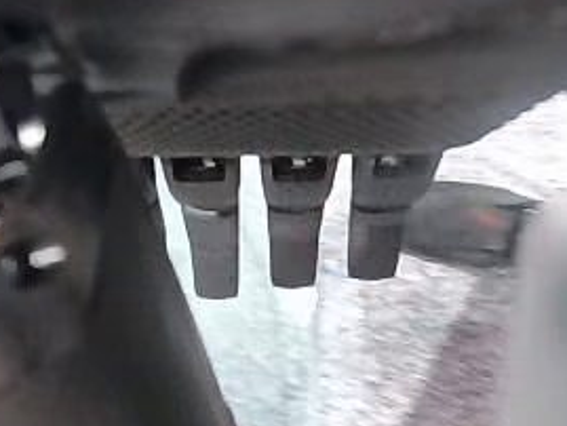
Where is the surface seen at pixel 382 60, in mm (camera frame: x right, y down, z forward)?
(9, -14, 65)

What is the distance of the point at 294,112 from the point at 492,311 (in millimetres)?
550

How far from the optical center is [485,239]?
58.0 cm

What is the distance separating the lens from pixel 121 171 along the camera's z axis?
67 mm

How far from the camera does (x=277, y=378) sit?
0.483 m

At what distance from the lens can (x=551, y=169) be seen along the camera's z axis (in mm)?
604

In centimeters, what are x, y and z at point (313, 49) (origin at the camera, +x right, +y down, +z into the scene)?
(0.3, -1.5, 6.3)

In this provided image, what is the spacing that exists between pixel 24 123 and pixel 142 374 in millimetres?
28

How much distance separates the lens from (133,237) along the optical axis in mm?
68

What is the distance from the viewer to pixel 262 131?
79mm

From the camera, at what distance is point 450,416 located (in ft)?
1.932

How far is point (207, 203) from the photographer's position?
0.130 meters

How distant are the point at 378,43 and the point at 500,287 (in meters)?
0.559

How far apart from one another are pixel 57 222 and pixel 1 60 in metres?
0.015

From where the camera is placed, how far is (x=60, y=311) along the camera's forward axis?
59 mm

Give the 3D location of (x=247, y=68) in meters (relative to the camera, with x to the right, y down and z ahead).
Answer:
(-0.004, -0.014, 0.066)

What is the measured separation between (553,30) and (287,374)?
459mm
